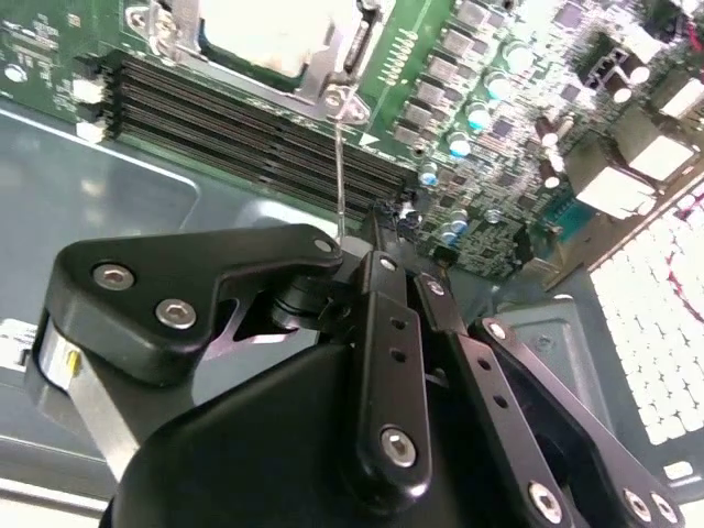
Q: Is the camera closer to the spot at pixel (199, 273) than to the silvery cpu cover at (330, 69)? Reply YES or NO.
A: YES
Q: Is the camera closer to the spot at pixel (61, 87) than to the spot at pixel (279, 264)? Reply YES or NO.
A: NO
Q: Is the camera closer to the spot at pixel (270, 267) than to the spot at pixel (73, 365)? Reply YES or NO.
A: NO
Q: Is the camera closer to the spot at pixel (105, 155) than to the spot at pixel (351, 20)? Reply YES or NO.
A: NO
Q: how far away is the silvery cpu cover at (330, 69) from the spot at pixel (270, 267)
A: approx. 4.2 inches
